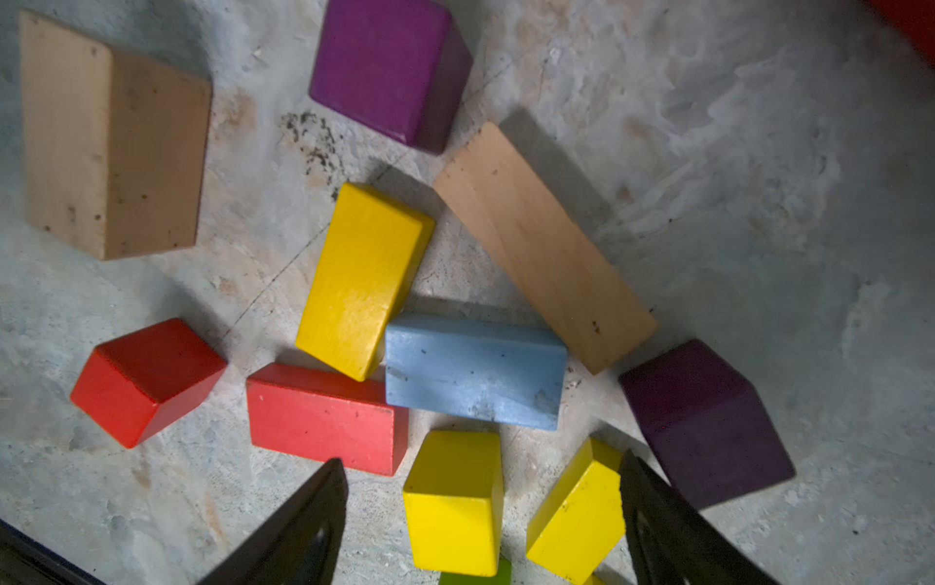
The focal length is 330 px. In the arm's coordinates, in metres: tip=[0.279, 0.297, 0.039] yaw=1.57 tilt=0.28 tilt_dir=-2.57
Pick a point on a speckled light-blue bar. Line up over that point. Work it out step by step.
Speckled light-blue bar: at (478, 370)
Spot straight below the gripper: (486, 430)
Gap right in the image ~ -0.002 m
Gap up in the image ~ 0.022 m
Image right, in the arm's axes = (cos(yaw), sin(yaw)) = (cos(1.57), sin(1.57)) = (0.001, 1.000)
Image up, in the arm's axes = (-sin(yaw), cos(yaw)) = (-1.000, 0.001)
Move = gap right * image right + gap up * image up = -0.002 * (0.001, 1.000) + 0.022 * (-1.000, 0.001) = (-0.022, -0.002) m
New position = tip + move = (0.279, 0.297) + (-0.022, -0.002) = (0.257, 0.295) m
Length of the move = sqrt((-0.022)**2 + (-0.002)**2) = 0.022 m
Lined up before the move (within 0.02 m)? 0.022 >= 0.02, so no
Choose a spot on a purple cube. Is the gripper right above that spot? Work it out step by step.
Purple cube: at (702, 419)
Spot straight below the gripper: (486, 430)
Gap right in the image ~ 0.060 m
Gap up in the image ~ 0.020 m
Image right, in the arm's axes = (cos(yaw), sin(yaw)) = (cos(1.57), sin(1.57)) = (0.001, 1.000)
Image up, in the arm's axes = (-sin(yaw), cos(yaw)) = (-1.000, 0.001)
Move = gap right * image right + gap up * image up = 0.060 * (0.001, 1.000) + 0.020 * (-1.000, 0.001) = (-0.020, 0.060) m
New position = tip + move = (0.279, 0.297) + (-0.020, 0.060) = (0.259, 0.357) m
Length of the move = sqrt((-0.020)**2 + 0.060**2) = 0.063 m
Lined up (within 0.02 m)? 0.063 >= 0.02, so no
